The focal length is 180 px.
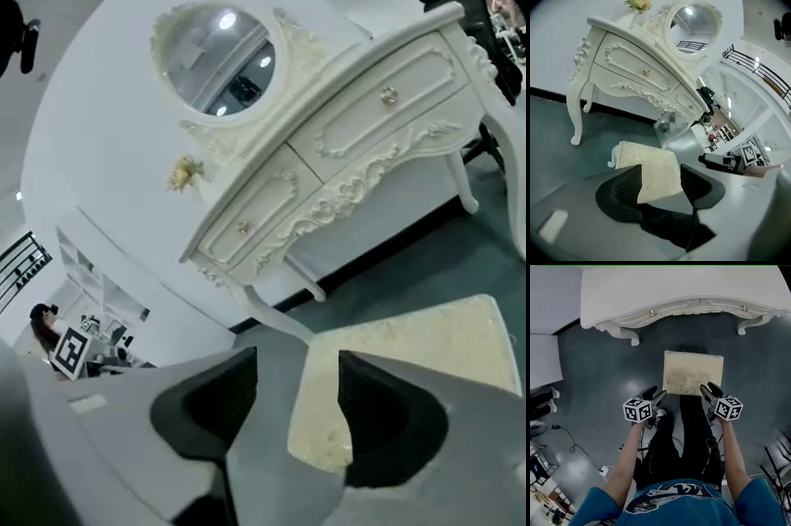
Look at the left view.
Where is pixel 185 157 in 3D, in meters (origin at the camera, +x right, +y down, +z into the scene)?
(-0.369, -0.478, 0.761)

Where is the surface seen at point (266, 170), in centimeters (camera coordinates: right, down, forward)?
(0.5, -19.8, 37.0)

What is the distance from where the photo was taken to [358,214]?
0.80 meters

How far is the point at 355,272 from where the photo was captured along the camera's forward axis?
101.1 cm

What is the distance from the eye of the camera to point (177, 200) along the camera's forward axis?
92.9cm

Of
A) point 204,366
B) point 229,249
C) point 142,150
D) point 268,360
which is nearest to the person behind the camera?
point 204,366

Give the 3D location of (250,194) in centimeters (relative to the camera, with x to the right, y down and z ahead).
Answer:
(-3.2, -15.8, 41.3)

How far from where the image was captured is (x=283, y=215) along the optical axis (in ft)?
1.42

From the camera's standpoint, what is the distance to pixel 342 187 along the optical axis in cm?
35.6

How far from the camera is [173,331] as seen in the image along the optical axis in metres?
1.43

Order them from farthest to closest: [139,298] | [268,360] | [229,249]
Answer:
[139,298] > [268,360] > [229,249]

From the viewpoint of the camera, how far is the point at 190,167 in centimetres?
73.9

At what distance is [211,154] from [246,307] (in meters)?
0.65

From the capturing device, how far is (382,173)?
0.31m

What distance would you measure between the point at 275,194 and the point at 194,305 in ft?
4.67

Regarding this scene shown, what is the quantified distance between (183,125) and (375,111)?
2.518 feet

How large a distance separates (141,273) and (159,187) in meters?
0.80

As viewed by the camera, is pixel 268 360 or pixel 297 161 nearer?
pixel 297 161

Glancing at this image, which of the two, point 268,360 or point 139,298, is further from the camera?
point 139,298

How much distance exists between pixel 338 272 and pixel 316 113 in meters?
0.93

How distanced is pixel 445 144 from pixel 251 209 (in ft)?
1.50

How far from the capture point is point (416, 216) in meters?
0.70

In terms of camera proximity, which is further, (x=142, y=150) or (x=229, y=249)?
(x=142, y=150)
